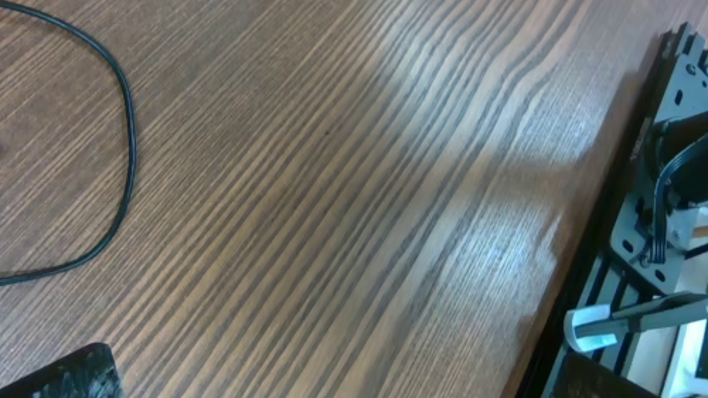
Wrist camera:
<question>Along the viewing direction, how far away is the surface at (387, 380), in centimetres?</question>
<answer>About 25.9 cm.</answer>
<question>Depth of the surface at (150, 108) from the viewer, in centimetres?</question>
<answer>About 23.8 cm.</answer>
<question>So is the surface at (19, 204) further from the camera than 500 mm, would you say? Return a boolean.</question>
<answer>False</answer>
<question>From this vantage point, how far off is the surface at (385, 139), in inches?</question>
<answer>About 11.4 in.</answer>
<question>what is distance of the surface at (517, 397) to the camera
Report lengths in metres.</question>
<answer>About 0.291 m.</answer>
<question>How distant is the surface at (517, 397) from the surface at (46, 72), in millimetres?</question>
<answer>About 325 mm.</answer>
